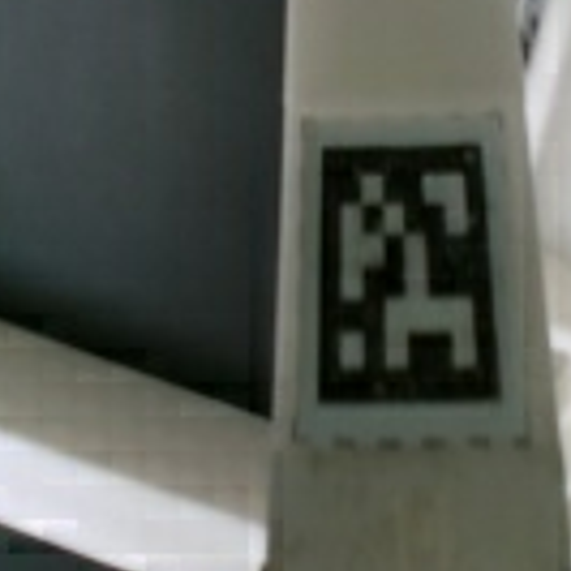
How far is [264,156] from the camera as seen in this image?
0.204 metres

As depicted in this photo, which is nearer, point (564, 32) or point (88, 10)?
point (564, 32)

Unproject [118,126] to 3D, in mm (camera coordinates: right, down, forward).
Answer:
(-50, -27, 212)

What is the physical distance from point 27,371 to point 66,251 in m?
0.025

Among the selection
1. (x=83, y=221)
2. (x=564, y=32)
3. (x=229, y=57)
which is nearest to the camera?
(x=564, y=32)

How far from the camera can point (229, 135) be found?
20.5 centimetres

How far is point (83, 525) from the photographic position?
0.218 m

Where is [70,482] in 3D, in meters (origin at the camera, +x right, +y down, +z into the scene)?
(-0.065, 0.034, 0.215)

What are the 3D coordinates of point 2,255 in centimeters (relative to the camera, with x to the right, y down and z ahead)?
(-9.1, -0.6, 23.3)

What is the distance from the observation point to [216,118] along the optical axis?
0.670ft

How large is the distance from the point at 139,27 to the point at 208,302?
52 mm

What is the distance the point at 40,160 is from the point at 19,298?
31 millimetres

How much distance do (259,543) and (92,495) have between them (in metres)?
0.052

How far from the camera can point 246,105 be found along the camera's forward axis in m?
0.201

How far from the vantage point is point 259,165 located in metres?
0.205

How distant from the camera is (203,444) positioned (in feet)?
0.722

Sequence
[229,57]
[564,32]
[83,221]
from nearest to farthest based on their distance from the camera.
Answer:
[564,32]
[229,57]
[83,221]

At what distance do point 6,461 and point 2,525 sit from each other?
0.057m

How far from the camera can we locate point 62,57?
0.209 m

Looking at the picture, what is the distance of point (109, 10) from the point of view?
20.2cm

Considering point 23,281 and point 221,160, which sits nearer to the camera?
point 221,160

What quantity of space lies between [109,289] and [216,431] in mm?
43

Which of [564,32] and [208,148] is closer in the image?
[564,32]
